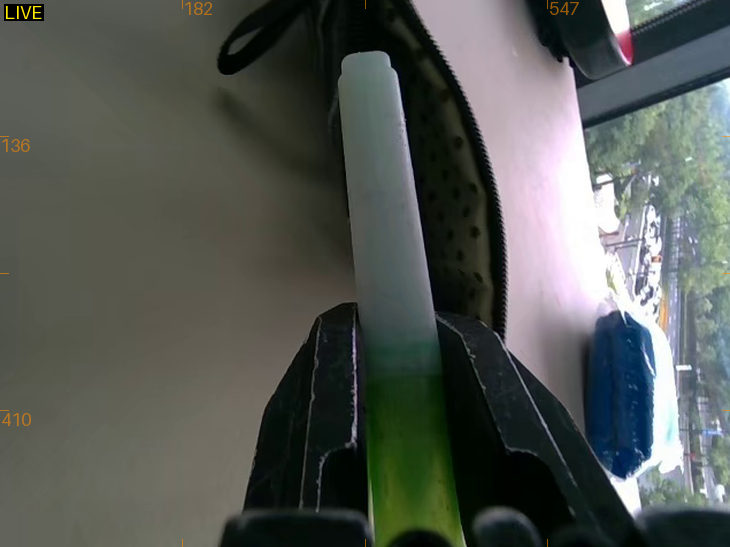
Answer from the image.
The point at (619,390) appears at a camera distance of 41.1 cm.
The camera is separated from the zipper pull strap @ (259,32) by 18.3 cm.
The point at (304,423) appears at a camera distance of 6.1 cm.
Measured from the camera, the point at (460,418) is 7.5 cm away.
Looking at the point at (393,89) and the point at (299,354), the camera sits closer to the point at (299,354).
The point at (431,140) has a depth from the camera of 15.7 cm.
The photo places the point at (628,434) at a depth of 39.6 cm.
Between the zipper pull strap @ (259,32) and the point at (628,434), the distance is 41.9 cm.
